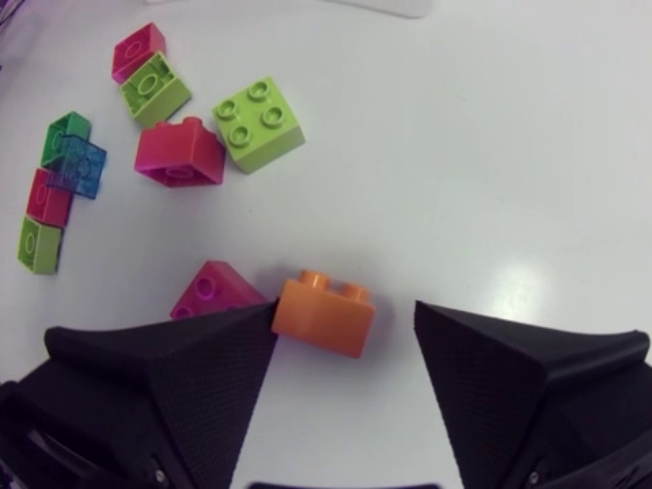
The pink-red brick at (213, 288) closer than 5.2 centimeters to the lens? no
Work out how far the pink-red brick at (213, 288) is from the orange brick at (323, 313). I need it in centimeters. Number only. 4.4
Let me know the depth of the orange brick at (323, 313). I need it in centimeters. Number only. 10.6
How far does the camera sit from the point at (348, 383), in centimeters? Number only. 12.7
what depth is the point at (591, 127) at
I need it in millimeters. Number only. 124
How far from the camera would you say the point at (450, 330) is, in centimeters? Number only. 8.3
